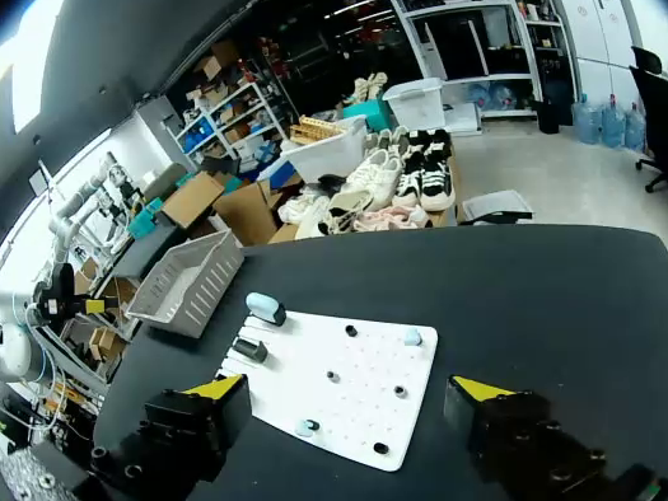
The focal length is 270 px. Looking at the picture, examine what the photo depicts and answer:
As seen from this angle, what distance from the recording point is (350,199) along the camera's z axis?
89.9 cm

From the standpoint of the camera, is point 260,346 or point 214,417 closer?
point 214,417

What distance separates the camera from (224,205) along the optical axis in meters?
1.733

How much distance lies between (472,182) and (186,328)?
6.384 ft

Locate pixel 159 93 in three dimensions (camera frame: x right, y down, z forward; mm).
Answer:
(-3327, -3106, 3674)

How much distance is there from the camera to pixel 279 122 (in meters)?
3.290

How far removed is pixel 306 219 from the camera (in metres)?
1.053

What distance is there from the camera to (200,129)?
12.559 feet

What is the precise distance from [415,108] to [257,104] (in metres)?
2.768

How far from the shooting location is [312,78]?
10.616ft

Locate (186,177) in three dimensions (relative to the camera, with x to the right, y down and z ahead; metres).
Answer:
(-2.017, -1.049, 3.199)

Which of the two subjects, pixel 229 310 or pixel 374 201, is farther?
pixel 374 201

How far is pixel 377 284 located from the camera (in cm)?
36.4

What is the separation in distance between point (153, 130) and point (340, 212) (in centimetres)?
493.1

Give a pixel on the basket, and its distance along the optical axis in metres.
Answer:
(192, 284), 0.456 metres

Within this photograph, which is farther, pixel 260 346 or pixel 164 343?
pixel 164 343

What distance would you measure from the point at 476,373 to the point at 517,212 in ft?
3.919

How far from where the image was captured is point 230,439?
7.4 cm

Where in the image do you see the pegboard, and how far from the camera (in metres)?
[356,350], 0.289 metres
